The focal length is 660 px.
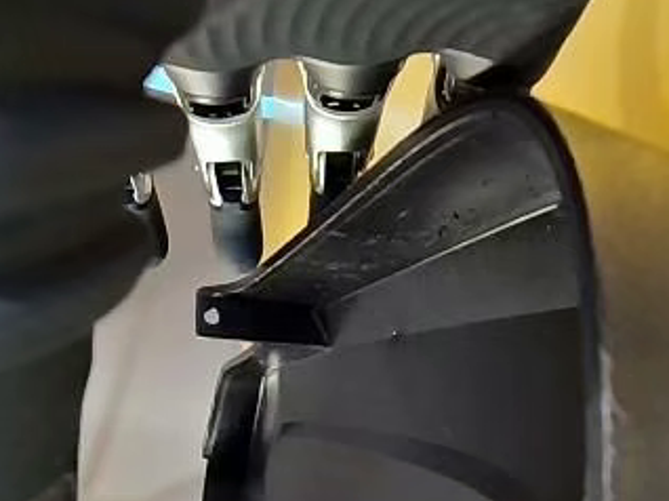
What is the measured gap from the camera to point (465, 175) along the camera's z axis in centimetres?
11.5

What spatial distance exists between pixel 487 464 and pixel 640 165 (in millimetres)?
97

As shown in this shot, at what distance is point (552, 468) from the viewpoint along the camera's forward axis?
0.456 feet

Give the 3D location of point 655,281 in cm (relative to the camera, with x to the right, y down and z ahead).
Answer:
(3.0, 0.3, 6.4)

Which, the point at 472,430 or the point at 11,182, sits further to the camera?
the point at 472,430

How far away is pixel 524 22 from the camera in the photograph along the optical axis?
0.090 meters

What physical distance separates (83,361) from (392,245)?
9.7 centimetres

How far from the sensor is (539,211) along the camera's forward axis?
0.436ft

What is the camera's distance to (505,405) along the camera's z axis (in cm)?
14.6

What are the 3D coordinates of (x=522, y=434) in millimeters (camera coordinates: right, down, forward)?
(41, 40, 143)

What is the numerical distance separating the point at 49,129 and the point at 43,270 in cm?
1.2

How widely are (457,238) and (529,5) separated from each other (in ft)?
0.232

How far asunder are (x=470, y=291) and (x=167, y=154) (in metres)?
0.103

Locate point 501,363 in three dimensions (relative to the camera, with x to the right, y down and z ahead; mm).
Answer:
(37, 25, 147)

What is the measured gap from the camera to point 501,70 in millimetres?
103

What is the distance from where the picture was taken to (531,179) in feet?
0.387

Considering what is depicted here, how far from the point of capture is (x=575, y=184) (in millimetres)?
68

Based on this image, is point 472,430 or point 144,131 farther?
point 472,430

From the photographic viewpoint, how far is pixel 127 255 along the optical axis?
6.4cm
